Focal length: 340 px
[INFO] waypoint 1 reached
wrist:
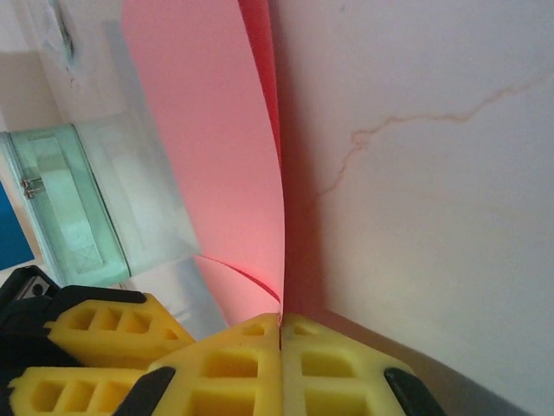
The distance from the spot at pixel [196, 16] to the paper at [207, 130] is 0.04 metres.
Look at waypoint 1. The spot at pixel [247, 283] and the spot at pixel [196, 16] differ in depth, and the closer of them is the spot at pixel [196, 16].
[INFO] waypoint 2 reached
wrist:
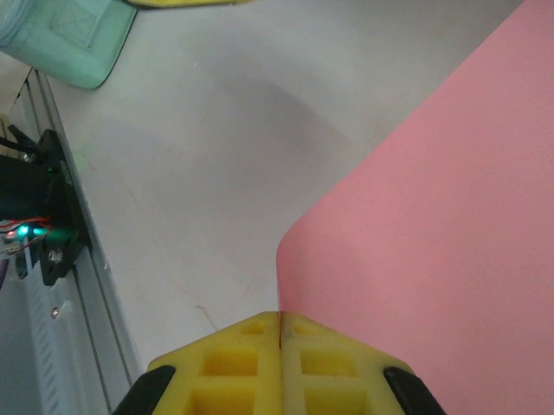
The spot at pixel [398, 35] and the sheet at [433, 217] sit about 0.09 metres from each other.
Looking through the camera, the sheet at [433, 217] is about 0.13 metres away.
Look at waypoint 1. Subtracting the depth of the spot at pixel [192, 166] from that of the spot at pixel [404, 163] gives -0.09 metres.
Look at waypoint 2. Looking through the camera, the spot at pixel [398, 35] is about 0.16 metres away.
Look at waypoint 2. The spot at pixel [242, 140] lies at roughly 0.21 metres from the camera.
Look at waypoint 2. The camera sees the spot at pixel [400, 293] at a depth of 0.13 metres.
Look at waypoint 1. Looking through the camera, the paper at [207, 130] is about 0.12 metres away.
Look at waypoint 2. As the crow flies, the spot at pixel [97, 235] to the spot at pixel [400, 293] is 0.26 metres.
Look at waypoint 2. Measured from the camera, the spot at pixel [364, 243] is 0.15 metres away.
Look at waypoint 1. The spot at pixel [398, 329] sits 0.08 metres from the camera.
